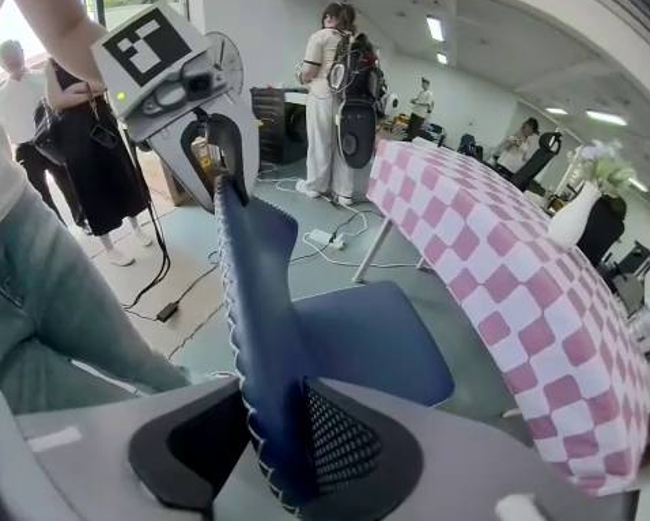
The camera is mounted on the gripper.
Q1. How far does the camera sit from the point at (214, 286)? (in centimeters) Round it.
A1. Looks like 102 centimeters.

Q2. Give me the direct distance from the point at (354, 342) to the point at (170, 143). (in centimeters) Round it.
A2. roughly 53 centimeters

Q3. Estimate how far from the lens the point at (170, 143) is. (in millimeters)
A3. It's about 140 millimeters away.

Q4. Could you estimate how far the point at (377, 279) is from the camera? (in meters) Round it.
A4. The depth is 1.29 meters.

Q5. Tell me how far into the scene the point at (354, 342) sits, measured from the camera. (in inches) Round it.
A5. Looks like 20 inches.

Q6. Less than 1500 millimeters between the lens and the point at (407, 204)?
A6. Yes.

